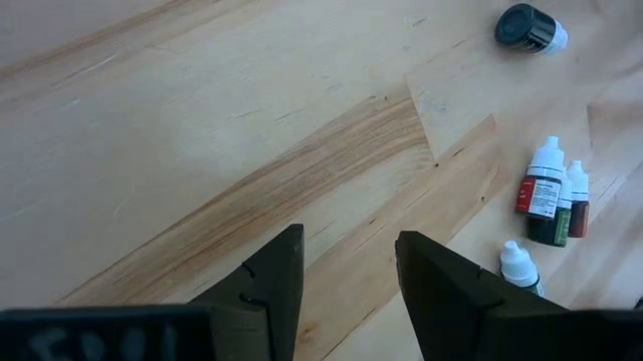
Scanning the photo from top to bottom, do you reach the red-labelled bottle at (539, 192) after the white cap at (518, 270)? no
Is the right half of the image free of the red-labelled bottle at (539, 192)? no
